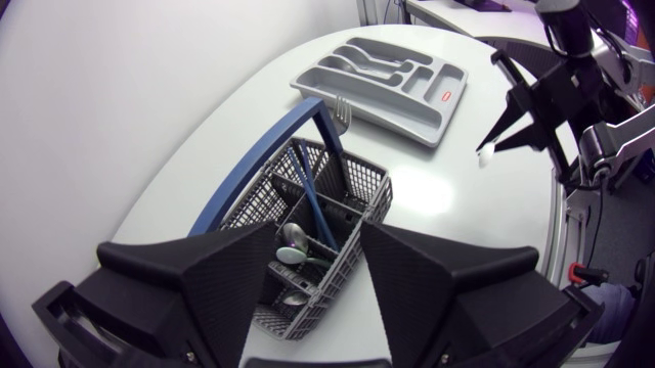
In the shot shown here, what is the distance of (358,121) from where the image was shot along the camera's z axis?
47.8cm

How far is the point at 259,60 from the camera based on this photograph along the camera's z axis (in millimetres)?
742

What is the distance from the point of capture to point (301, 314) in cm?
18.6

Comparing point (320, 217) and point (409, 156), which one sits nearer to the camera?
point (320, 217)

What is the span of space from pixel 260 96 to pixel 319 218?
18.69 inches

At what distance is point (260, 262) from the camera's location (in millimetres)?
91

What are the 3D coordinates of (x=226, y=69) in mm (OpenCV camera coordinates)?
(-289, -311, 650)

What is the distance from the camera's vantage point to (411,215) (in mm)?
335

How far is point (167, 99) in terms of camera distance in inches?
20.73

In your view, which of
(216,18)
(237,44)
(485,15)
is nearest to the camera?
(216,18)

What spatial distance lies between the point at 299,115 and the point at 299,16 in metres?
0.82

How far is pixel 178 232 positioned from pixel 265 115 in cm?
35.3

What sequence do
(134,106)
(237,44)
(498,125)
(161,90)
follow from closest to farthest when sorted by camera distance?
(498,125)
(134,106)
(161,90)
(237,44)

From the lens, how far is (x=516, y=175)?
1.027 ft

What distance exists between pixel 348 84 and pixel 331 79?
0.05 m

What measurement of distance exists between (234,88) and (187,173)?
1.114ft

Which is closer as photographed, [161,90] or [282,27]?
[161,90]

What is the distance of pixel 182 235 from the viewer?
0.41 metres

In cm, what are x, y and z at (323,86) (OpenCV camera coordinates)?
(1.6, -20.8, 57.5)

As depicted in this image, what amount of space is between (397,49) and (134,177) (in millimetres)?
819

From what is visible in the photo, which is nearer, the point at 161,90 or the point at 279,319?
the point at 279,319

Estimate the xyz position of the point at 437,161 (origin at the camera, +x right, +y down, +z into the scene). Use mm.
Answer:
(214, -10, 377)

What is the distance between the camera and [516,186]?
0.991 ft
